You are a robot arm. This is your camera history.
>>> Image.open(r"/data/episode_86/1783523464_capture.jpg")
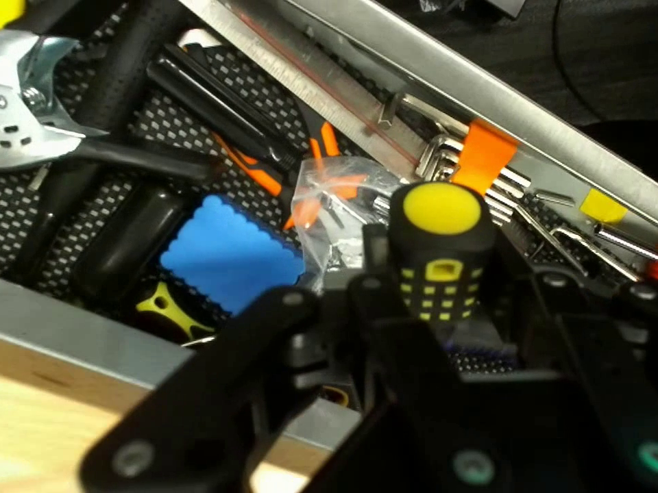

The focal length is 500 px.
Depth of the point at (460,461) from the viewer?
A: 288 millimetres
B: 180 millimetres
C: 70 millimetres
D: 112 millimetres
C
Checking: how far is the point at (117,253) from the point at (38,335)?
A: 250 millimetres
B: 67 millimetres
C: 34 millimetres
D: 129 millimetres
B
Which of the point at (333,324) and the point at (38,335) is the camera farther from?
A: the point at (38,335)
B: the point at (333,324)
A
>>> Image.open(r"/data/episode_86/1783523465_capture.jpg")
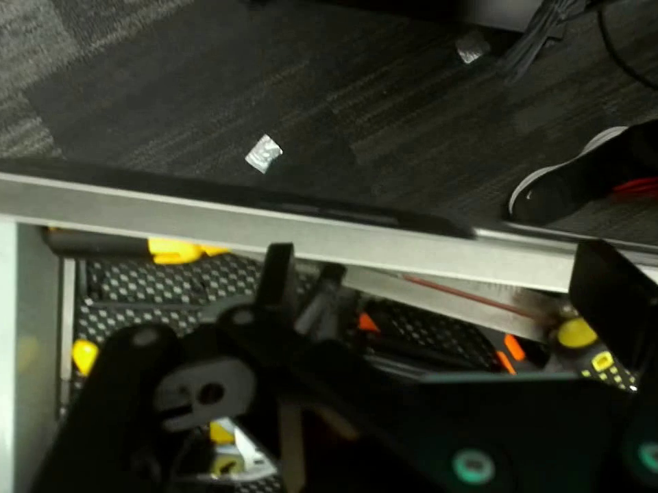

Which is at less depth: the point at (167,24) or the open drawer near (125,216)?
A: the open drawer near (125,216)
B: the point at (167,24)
A
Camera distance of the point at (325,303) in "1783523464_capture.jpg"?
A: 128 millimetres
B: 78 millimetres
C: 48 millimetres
A
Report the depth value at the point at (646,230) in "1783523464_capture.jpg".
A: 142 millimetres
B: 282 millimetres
B
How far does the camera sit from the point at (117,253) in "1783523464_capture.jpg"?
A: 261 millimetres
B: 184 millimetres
A
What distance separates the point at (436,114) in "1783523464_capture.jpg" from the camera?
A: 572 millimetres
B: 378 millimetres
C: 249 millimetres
C
